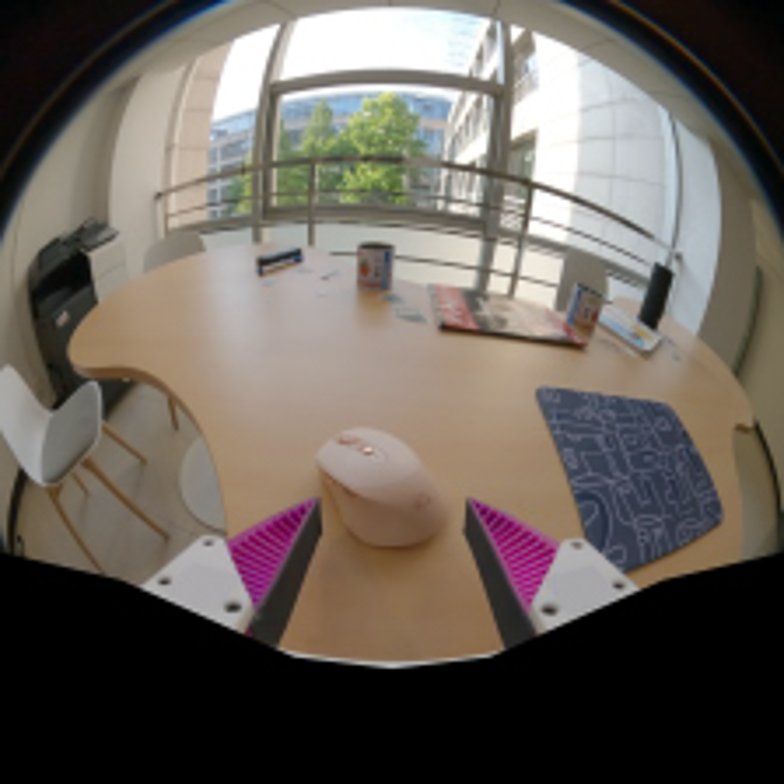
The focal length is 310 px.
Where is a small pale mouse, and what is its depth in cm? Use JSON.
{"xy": [383, 491], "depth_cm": 18.9}
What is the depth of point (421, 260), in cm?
182.4
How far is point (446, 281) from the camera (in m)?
1.906
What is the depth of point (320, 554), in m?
0.187
